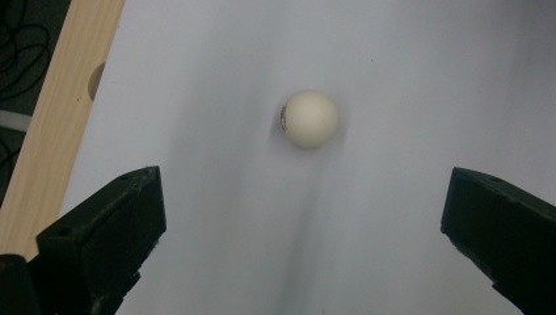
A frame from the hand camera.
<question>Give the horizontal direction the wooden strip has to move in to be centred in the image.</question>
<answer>Right</answer>
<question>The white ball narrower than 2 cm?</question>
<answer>No</answer>
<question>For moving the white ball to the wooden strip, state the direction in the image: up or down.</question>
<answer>Down</answer>
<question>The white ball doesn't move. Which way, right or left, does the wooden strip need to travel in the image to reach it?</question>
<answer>Right</answer>
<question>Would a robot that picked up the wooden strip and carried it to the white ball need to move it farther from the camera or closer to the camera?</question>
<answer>Closer</answer>
